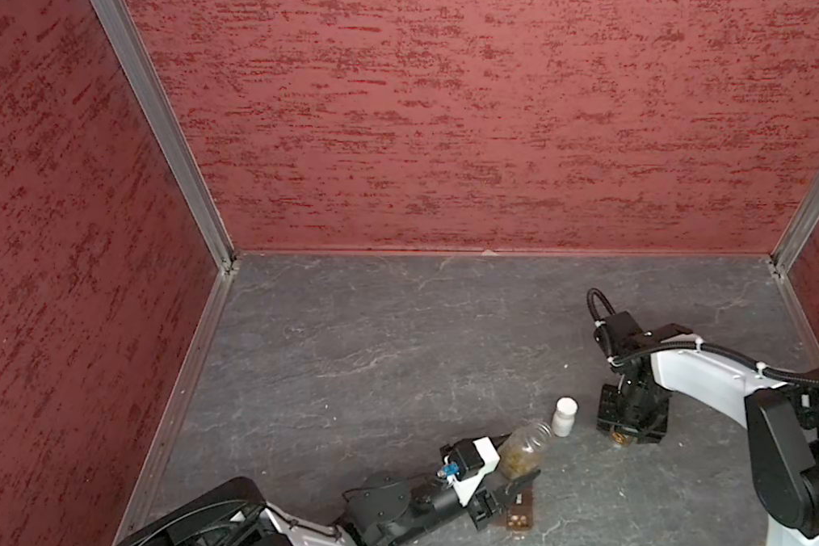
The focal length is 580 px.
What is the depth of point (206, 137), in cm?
106.2
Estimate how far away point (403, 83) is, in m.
0.96
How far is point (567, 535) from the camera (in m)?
0.88
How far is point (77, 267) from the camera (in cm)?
82.2
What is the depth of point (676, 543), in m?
0.87
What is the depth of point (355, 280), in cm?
120.0
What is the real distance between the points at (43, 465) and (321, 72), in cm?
69.0
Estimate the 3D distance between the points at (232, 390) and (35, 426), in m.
0.32
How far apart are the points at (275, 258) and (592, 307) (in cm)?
71.6
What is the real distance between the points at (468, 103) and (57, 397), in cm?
74.8
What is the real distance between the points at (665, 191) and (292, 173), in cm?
72.1
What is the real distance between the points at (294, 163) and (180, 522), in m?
0.79
